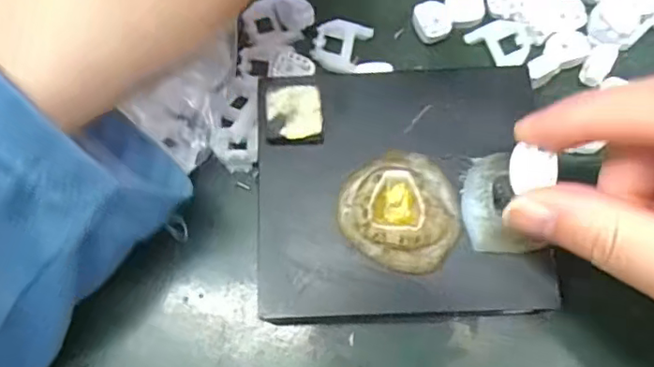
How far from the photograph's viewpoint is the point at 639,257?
16.0cm

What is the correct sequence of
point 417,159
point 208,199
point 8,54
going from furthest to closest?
point 208,199 → point 417,159 → point 8,54

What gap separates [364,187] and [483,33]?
0.092 m

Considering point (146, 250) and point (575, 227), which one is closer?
point (575, 227)

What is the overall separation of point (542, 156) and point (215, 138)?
125 millimetres

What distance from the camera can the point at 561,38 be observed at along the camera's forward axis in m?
0.241

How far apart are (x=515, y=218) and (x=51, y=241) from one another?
139 mm

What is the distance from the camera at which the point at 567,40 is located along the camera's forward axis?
24.1cm

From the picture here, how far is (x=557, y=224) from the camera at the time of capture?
0.560 feet

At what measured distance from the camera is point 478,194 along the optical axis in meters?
0.206

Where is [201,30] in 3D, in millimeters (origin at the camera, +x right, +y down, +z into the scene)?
(-38, -46, 178)

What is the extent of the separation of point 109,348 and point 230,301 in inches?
2.01

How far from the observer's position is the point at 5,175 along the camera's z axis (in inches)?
6.29

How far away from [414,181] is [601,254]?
0.205 feet

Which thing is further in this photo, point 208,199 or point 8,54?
point 208,199

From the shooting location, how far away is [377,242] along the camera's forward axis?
0.201 meters

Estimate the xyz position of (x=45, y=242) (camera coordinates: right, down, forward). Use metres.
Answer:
(-0.084, 0.018, 0.177)

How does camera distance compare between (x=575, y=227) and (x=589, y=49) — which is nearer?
(x=575, y=227)

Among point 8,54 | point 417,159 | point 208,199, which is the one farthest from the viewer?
point 208,199

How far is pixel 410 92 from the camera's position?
0.222 metres

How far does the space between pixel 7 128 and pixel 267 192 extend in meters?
0.089

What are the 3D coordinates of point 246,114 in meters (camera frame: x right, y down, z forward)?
(-0.032, -0.028, 0.239)

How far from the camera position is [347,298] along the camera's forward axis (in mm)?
206
